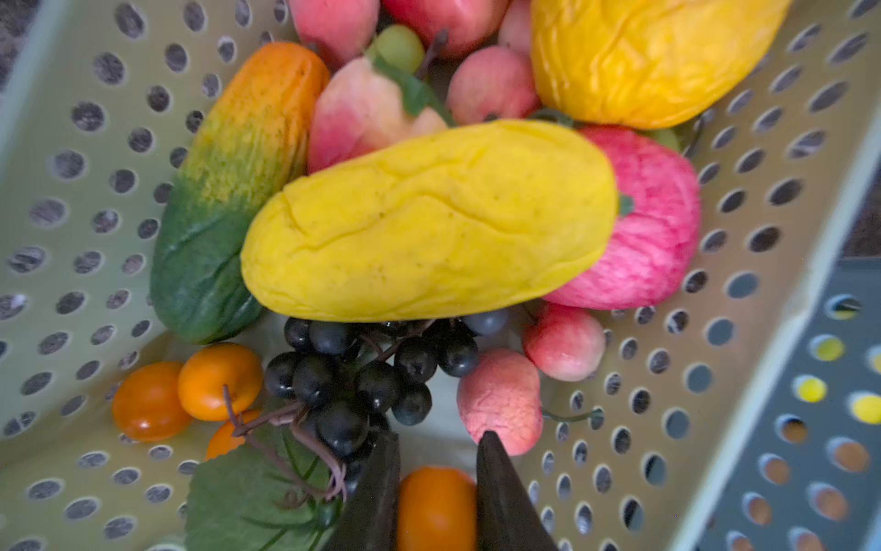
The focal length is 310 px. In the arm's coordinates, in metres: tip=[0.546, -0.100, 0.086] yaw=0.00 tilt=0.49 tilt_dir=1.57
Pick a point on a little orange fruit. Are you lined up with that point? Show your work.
Little orange fruit: pixel (436, 505)
Going straight down, the gripper lands at: (434, 454)
Offset right in the picture ≈ 0.001 m
Offset up in the picture ≈ 0.000 m
Picture right, in the arm's axes = (cos(yaw), sin(yaw)) = (cos(0.00), sin(0.00)) = (1.000, 0.000)
Picture up, in the arm's axes = (-sin(yaw), cos(yaw)) = (0.000, 1.000)
Move = offset right × picture right + offset up × picture up = 0.001 × (1.000, 0.000) + 0.000 × (0.000, 1.000) = (0.001, 0.000) m
Goal = tip + move = (0.546, -0.100) + (0.001, 0.000) = (0.547, -0.100) m
Distance to move = √(0.001² + 0.000²) = 0.001 m
Lined up (within 0.02 m)? 0.001 < 0.02, so yes
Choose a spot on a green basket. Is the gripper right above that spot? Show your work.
Green basket: pixel (71, 215)
Going straight down, the gripper lands at: (434, 454)
Offset right in the picture ≈ -0.117 m
Offset up in the picture ≈ 0.070 m
Picture right, in the arm's axes = (cos(yaw), sin(yaw)) = (cos(0.00), sin(0.00)) = (1.000, 0.000)
Picture up, in the arm's axes = (-sin(yaw), cos(yaw)) = (0.000, 1.000)
Move = offset right × picture right + offset up × picture up = -0.117 × (1.000, 0.000) + 0.070 × (0.000, 1.000) = (-0.117, 0.070) m
Goal = tip + move = (0.546, -0.100) + (-0.117, 0.070) = (0.429, -0.030) m
Distance to move = √((-0.117)² + 0.070²) = 0.136 m
Lined up (within 0.02 m)? 0.136 ≥ 0.02, so no
